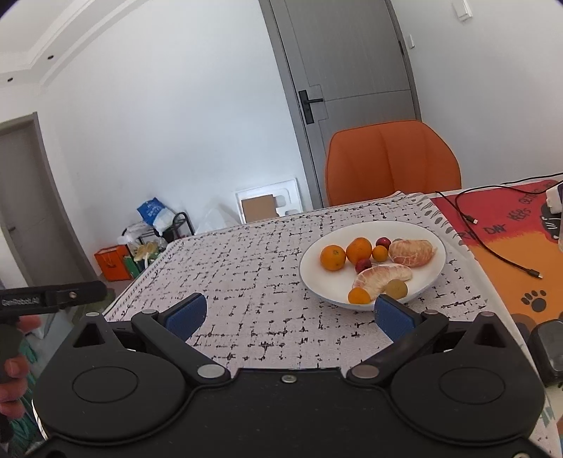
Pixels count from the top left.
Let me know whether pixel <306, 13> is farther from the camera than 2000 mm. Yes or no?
no
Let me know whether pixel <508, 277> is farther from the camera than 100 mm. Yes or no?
yes
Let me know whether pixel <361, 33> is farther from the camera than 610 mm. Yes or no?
yes
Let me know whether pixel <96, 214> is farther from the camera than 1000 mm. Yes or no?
yes
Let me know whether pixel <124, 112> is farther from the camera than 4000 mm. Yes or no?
no
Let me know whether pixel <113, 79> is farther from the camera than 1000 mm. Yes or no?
yes
